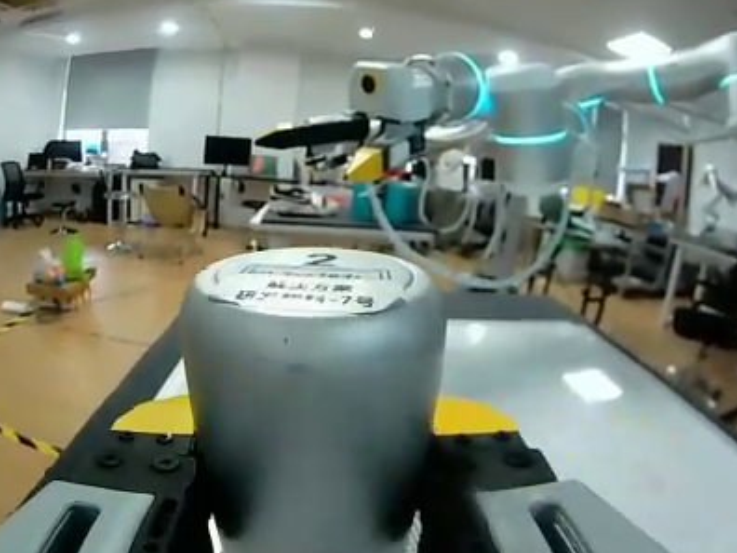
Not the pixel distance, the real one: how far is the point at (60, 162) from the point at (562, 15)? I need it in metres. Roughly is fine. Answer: ~6.2 m
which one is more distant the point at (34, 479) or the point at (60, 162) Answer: The point at (60, 162)
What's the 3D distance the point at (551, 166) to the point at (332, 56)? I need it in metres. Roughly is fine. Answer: ~5.0 m
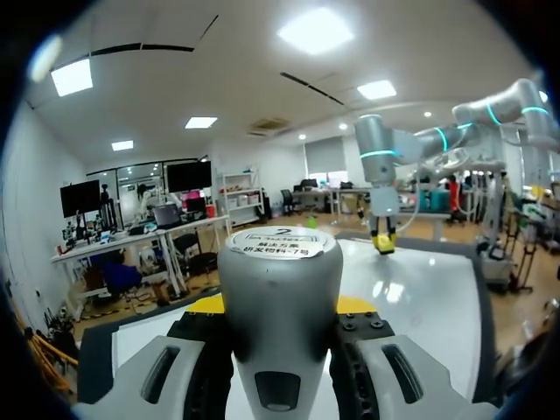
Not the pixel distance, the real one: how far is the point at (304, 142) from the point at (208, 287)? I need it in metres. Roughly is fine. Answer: ~5.2 m
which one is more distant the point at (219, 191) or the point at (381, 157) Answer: The point at (219, 191)
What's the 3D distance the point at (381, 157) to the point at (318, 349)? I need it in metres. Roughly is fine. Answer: ~0.5 m
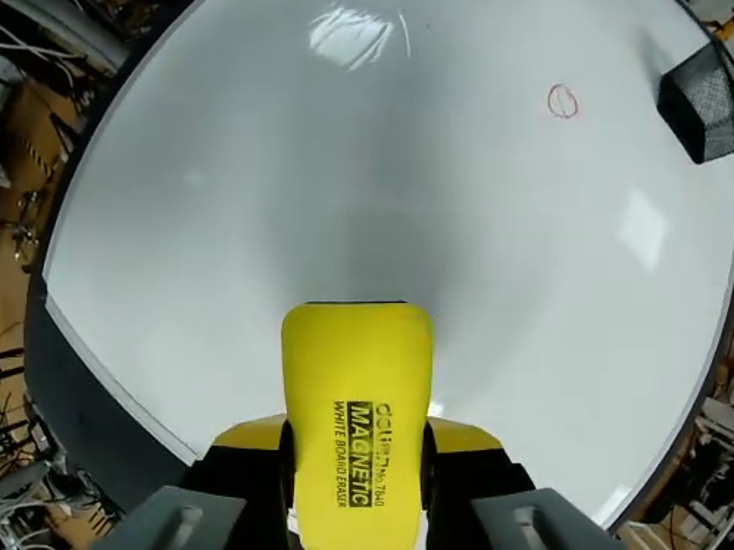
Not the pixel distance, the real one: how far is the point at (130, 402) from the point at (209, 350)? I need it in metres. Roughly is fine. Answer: ~0.1 m
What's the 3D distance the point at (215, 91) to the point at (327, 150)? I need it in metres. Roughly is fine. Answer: ~0.1 m
